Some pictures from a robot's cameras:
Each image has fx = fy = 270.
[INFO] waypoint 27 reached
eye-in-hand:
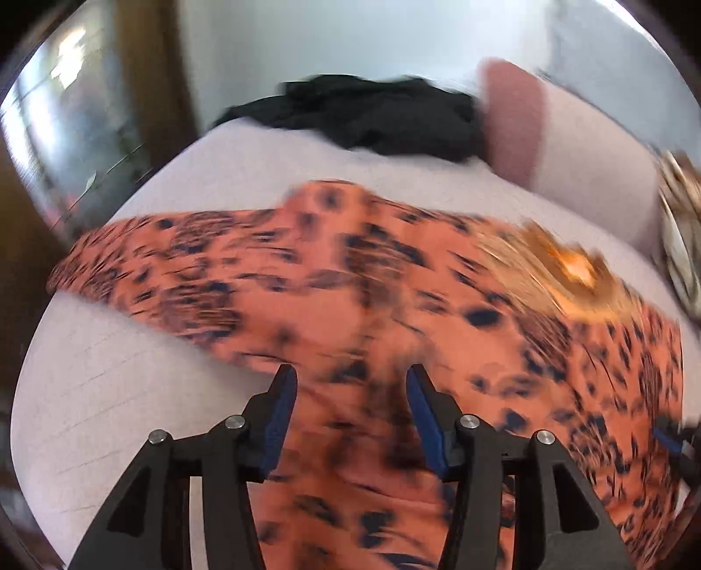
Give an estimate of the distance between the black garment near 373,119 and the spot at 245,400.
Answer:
13.8 in.
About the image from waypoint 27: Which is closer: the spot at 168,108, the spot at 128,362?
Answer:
The spot at 128,362.
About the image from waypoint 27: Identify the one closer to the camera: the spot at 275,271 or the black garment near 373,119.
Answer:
The spot at 275,271.
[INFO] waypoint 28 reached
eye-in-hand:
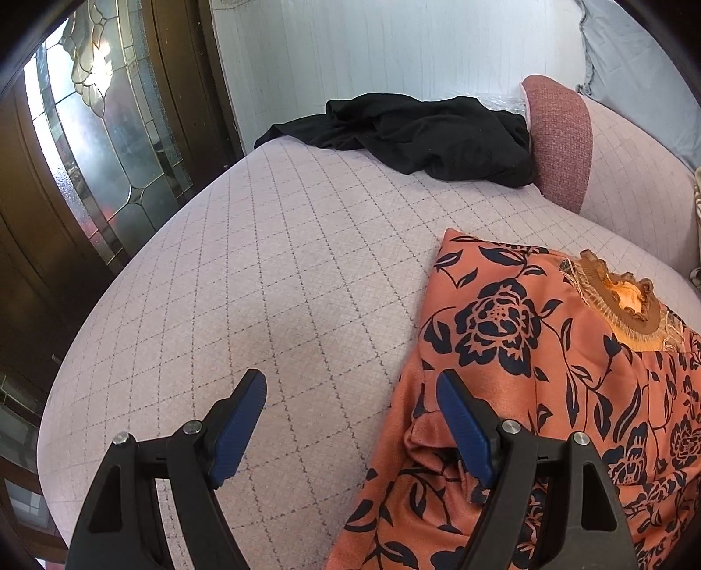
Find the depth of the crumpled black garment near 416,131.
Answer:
11.9 in.
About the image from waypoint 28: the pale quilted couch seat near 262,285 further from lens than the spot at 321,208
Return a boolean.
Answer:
False
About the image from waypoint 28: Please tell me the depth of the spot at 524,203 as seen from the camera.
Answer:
11.4 in.
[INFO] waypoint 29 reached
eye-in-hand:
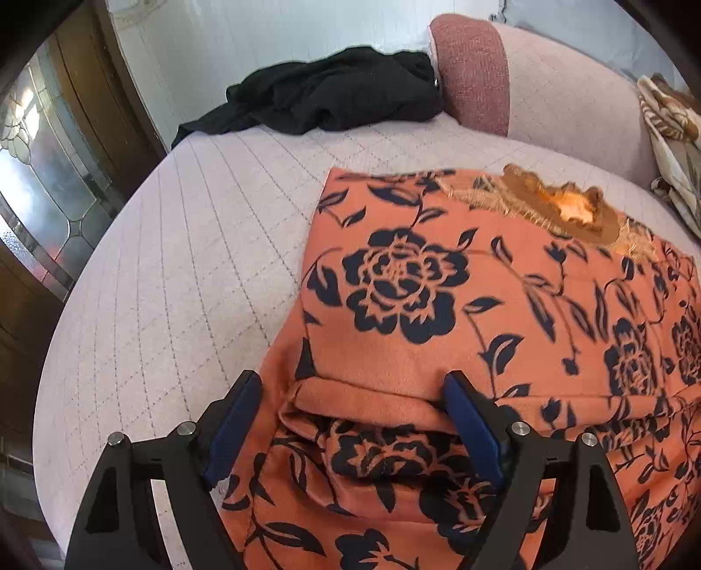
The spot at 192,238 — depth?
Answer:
8.5 in.
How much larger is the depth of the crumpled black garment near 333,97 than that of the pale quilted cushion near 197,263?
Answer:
2.1 in.
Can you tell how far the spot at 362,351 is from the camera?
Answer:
4.9 in.
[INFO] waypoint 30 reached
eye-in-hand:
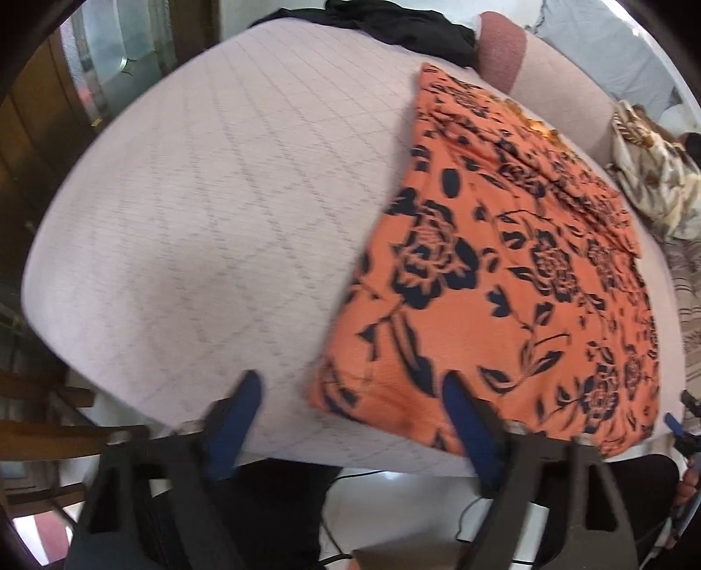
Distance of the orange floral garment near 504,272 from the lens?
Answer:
6.4 in.
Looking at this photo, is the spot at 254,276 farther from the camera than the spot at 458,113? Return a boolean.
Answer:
False
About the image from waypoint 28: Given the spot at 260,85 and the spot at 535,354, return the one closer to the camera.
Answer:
The spot at 535,354.
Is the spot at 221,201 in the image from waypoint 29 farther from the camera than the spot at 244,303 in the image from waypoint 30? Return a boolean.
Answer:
True
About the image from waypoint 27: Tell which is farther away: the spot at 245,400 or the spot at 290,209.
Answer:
The spot at 290,209.
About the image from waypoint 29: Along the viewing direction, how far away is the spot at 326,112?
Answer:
10.4 in.
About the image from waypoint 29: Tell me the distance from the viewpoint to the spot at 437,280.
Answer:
5.6 in.
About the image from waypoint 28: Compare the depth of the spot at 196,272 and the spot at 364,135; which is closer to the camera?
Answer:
The spot at 196,272.
